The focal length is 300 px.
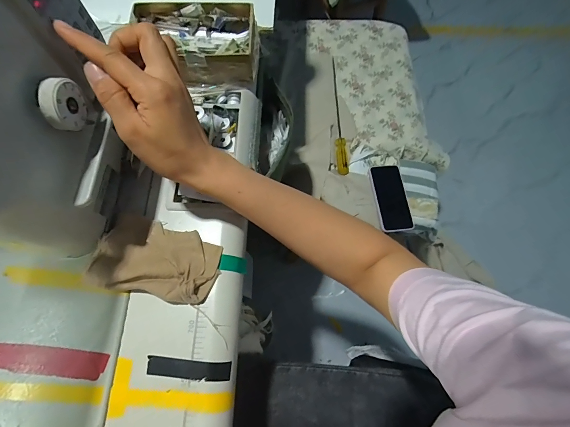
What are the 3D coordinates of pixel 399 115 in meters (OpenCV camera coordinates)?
(0.307, -0.263, 0.803)

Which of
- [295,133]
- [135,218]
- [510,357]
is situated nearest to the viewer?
[510,357]

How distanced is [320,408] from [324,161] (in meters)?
0.50

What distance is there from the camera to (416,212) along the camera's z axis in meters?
0.69

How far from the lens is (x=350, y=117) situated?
79.6 cm

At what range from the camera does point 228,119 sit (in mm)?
394

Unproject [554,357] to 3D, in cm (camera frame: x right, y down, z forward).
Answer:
(14.3, 7.6, 15.8)

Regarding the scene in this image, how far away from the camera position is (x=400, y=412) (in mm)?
435

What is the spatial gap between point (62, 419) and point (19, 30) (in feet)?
1.11

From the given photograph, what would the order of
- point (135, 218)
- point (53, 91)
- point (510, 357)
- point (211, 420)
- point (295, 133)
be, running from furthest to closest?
point (295, 133) > point (135, 218) > point (211, 420) > point (53, 91) > point (510, 357)

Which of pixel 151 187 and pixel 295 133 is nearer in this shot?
pixel 151 187

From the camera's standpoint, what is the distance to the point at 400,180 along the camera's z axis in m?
0.71

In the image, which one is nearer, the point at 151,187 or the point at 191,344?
the point at 191,344

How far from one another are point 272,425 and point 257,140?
1.332 feet

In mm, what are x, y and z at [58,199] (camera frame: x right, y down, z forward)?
(-200, -12, 256)

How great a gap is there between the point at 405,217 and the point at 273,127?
0.38 meters

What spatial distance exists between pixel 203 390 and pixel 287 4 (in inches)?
65.25

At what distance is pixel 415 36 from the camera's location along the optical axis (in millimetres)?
1433

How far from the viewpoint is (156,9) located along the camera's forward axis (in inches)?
15.94

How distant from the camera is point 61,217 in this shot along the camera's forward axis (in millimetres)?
266

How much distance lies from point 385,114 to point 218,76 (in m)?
0.55

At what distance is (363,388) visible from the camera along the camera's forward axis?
0.45 meters
